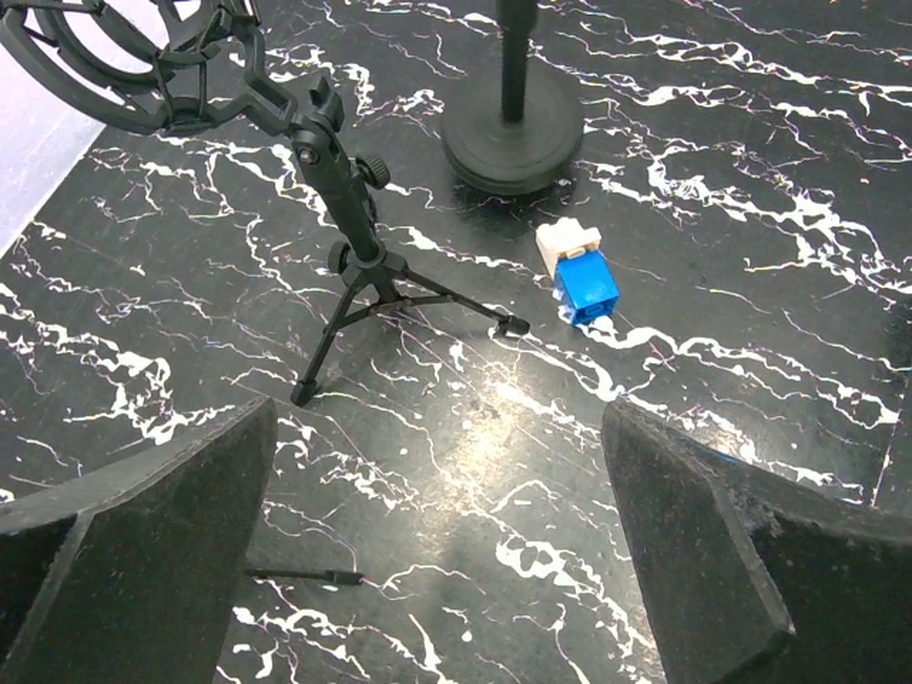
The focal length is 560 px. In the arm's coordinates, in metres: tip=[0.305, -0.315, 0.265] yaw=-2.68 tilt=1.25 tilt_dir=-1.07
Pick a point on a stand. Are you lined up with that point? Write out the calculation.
Stand: at (515, 136)
Going straight down, the gripper lands at: (481, 507)
Offset right in the image: about 0.033 m
Offset up in the image: about 0.251 m
Image right, in the arm's axes = (cos(yaw), sin(yaw)) = (cos(-2.68), sin(-2.68)) = (-0.895, -0.445)
Image up, in the arm's axes = (-sin(yaw), cos(yaw)) = (0.445, -0.895)
Move = offset right * image right + offset up * image up = 0.033 * (-0.895, -0.445) + 0.251 * (0.445, -0.895) = (0.082, -0.239) m
New position = tip + move = (0.305, -0.315) + (0.082, -0.239) = (0.387, -0.554) m
Length of the move = sqrt(0.082^2 + (-0.239)^2) = 0.253 m
Lined up (within 0.02 m)? 0.253 >= 0.02, so no
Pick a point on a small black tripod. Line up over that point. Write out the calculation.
Small black tripod: at (362, 260)
Going straight down, the gripper lands at: (481, 507)
Offset right in the image: about -0.067 m
Offset up in the image: about 0.141 m
Image right, in the arm's axes = (cos(yaw), sin(yaw)) = (cos(-2.68), sin(-2.68)) = (-0.895, -0.445)
Image up, in the arm's axes = (-sin(yaw), cos(yaw)) = (0.445, -0.895)
Move = offset right * image right + offset up * image up = -0.067 * (-0.895, -0.445) + 0.141 * (0.445, -0.895) = (0.123, -0.096) m
New position = tip + move = (0.305, -0.315) + (0.123, -0.096) = (0.428, -0.411) m
Length of the move = sqrt(0.123^2 + (-0.096)^2) = 0.156 m
Already lined up (within 0.02 m)? 0.156 >= 0.02, so no
